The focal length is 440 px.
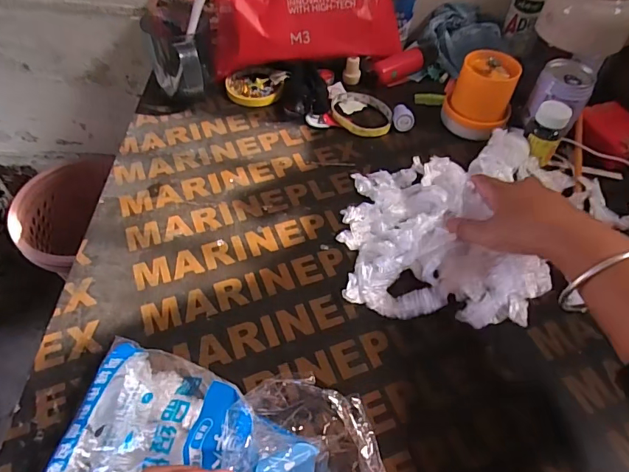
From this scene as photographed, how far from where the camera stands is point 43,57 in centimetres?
78.8

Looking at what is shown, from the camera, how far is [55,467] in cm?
30.7

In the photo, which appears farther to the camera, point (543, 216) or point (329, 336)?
point (329, 336)

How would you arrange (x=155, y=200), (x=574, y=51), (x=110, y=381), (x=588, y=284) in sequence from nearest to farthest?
(x=588, y=284) < (x=110, y=381) < (x=155, y=200) < (x=574, y=51)

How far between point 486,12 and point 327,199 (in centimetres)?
44.8

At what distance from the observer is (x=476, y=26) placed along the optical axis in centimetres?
69.5

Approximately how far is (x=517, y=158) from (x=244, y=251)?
12.95 inches

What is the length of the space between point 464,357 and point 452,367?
1.6cm

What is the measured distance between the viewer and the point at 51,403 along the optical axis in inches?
14.39

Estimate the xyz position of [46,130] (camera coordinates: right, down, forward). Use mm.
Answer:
(-551, -217, 912)

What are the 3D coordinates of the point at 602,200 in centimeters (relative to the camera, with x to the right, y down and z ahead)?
(32.9, -4.1, 50.9)

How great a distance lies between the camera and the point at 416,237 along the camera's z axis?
1.380ft

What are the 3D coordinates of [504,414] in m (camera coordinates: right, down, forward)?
(0.158, 0.148, 0.369)

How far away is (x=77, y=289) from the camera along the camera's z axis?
1.417 ft

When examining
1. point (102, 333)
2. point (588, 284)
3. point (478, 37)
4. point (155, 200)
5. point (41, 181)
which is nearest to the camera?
point (588, 284)

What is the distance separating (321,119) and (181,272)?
281 millimetres

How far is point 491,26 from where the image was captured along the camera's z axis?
698 millimetres

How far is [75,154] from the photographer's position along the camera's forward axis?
3.169ft

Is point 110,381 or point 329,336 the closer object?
point 110,381

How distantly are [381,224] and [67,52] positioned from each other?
666 millimetres

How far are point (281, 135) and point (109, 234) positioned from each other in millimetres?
244

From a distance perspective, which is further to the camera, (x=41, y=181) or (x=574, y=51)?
(x=41, y=181)

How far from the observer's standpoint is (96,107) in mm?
864
